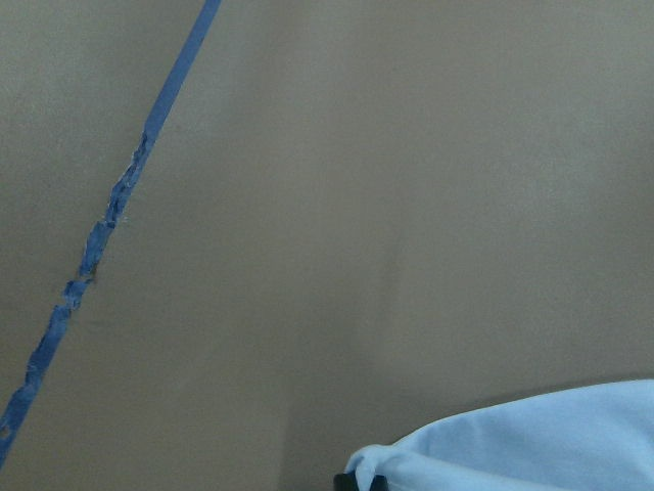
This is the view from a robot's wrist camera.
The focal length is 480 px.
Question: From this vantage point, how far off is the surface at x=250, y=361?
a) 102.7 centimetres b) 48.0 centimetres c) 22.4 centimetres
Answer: c)

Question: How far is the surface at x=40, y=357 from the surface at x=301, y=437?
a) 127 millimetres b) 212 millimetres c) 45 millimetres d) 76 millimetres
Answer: a)

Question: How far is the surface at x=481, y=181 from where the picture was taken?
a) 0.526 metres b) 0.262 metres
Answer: b)

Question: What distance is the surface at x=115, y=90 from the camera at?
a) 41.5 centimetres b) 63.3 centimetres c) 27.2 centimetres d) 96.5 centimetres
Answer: c)

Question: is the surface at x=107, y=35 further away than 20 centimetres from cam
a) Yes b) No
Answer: a)

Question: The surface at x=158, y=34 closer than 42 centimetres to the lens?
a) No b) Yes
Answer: b)

